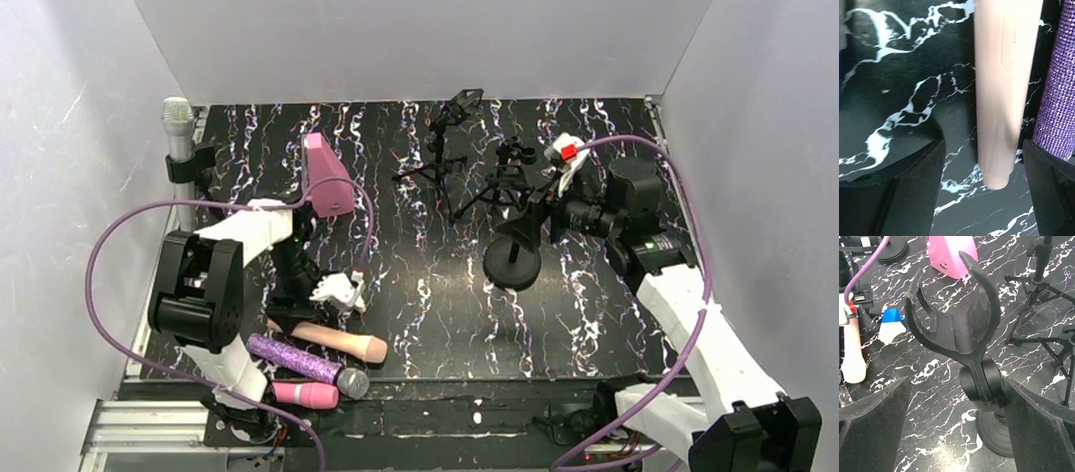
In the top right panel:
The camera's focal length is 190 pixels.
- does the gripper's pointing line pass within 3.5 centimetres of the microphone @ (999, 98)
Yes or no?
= no
